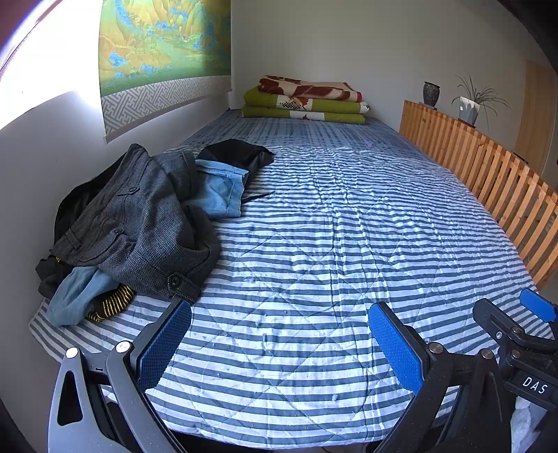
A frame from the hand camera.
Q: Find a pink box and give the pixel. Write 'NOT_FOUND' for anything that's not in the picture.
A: NOT_FOUND
Q: Work out whether the spot at pixel [231, 136] or the black garment @ [237, 153] is the more distant one. Write 'NOT_FOUND' for anything that's not in the picture.
A: The spot at pixel [231, 136]
Q: Is the spot at pixel [165, 231] nearer to the camera than the spot at pixel [268, 344], or the other way round?
A: The spot at pixel [268, 344]
